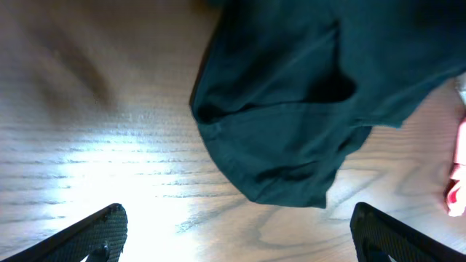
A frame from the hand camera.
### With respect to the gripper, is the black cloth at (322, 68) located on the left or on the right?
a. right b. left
a

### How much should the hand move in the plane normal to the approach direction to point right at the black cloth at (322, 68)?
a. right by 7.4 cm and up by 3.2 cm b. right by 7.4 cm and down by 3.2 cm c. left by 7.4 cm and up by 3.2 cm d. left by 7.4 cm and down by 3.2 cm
a

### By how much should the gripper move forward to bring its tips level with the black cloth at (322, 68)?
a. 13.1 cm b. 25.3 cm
a

